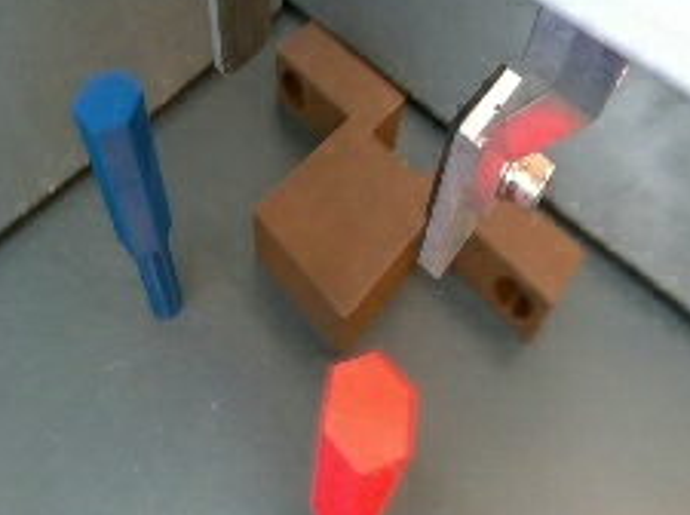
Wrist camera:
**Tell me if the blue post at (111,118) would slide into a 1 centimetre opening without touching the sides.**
no

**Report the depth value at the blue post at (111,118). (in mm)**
Around 153 millimetres.

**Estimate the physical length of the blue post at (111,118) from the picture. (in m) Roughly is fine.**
About 0.10 metres, I think.

